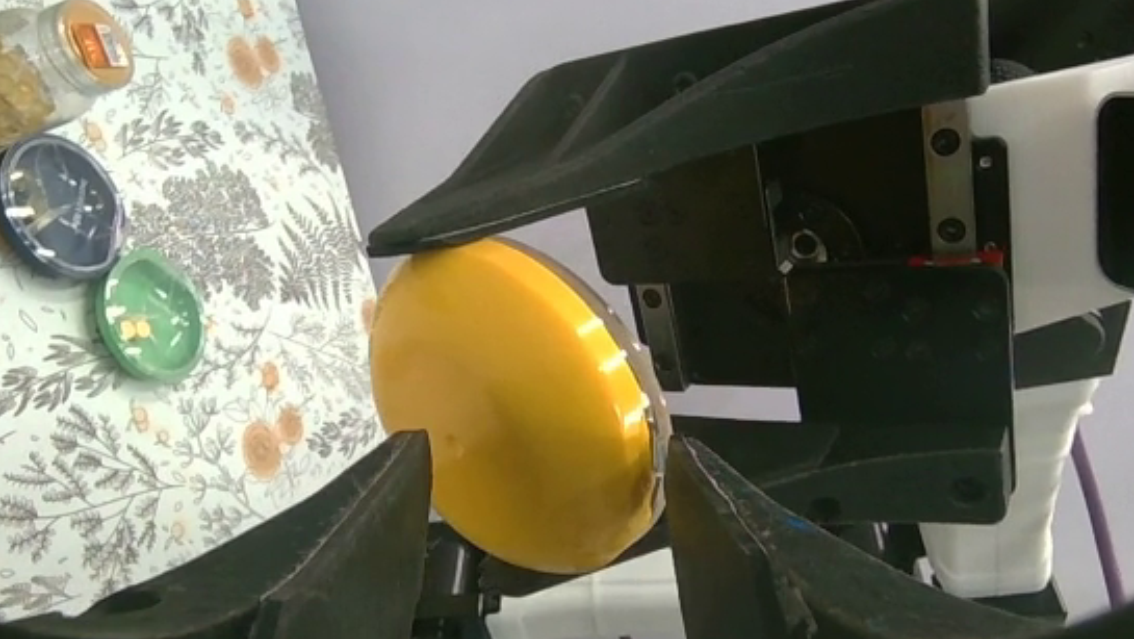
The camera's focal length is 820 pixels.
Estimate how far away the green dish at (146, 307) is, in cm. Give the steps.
Real span ≈ 6.9 cm
Opposite edges: (109, 277), (194, 363)
Apparent span = √((194 − 109)² + (363 − 277)²) = 121 px
Depth = focal length × real span ÷ apparent span = 820 × 6.9 ÷ 121 = 46.8 cm
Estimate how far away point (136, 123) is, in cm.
50.2
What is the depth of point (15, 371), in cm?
38.7
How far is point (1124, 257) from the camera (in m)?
0.17
